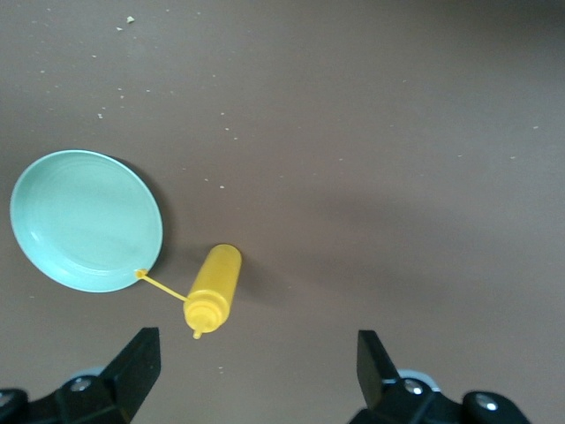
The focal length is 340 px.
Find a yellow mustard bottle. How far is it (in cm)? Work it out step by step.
Position in the image: (207, 306)
Edges: (194, 283), (231, 300)
Span in the image = sqrt((231 - 194)^2 + (300 - 283)^2) = 41 px
Physical span ≈ 4.5 cm
Depth = focal length * physical span / span in the image = 340 * 4.5 / 41 = 37.3 cm
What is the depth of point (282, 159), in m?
0.45
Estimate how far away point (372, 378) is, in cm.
12.1
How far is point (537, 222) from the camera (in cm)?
48.1
